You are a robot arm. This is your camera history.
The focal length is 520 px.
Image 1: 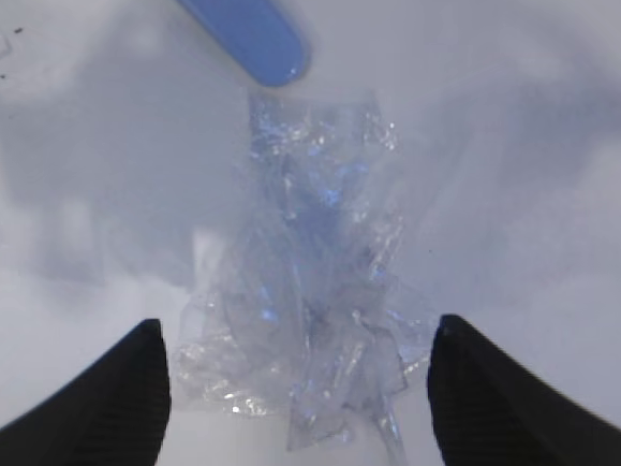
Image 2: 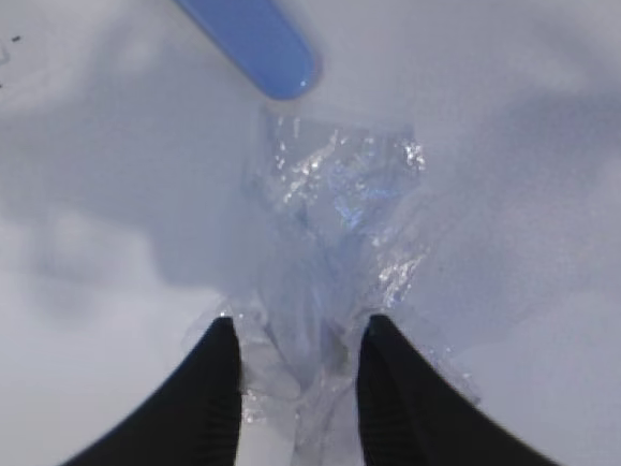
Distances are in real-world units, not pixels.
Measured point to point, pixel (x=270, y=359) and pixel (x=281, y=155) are 5.4 cm apart.
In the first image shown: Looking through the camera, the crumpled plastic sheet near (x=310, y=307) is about 15.7 cm away.
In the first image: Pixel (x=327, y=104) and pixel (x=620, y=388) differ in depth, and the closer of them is pixel (x=327, y=104).
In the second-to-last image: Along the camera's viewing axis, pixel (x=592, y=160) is 14.6 cm out.
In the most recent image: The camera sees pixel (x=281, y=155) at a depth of 13.3 cm.
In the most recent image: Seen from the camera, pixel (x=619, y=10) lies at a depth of 12.5 cm.
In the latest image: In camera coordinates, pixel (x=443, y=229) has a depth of 14.3 cm.
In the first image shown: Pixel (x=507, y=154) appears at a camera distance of 14.4 cm.
